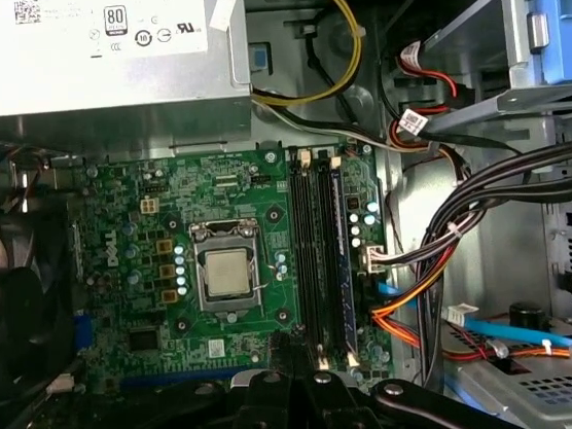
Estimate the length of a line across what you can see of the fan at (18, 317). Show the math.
Physical size ≈ 8.8 cm
Edge pixels: (11, 216), (24, 398)
Apparent size = √((24 − 11)² + (398 − 216)²) = 182 px
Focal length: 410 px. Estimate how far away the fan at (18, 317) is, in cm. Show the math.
Depth = focal length × physical size / apparent size = 410 × 8.8 / 182 = 19.8 cm
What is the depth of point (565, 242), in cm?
32.0
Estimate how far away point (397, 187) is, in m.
0.312
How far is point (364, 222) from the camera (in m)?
0.296
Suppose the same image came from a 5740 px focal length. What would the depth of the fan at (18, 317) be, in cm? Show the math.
Depth = focal length × physical size / apparent size = 5740 × 8.8 / 182 = 277.5 cm
